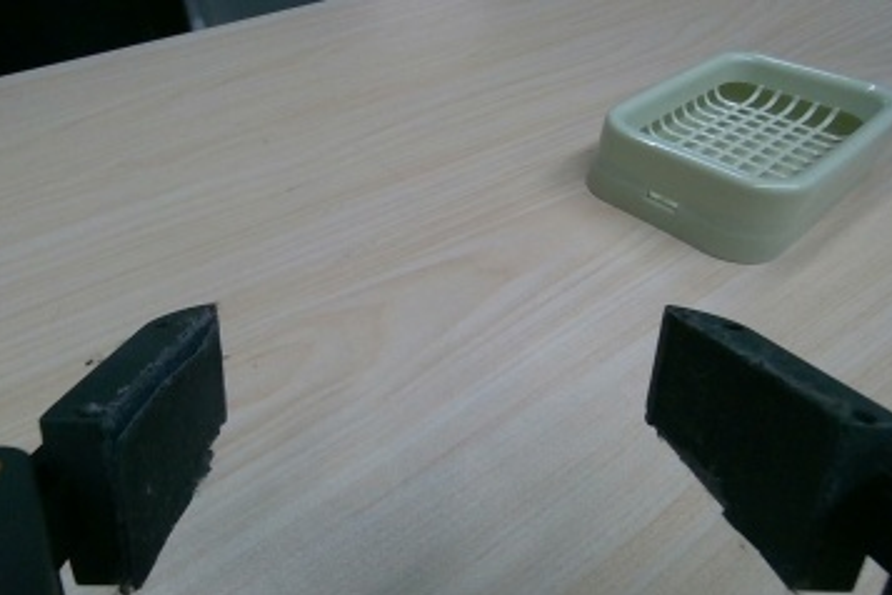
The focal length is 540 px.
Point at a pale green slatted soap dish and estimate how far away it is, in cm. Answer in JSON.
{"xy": [738, 148], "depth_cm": 24.7}
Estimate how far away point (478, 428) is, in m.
0.172
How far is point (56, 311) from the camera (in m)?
0.215
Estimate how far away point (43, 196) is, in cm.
27.1
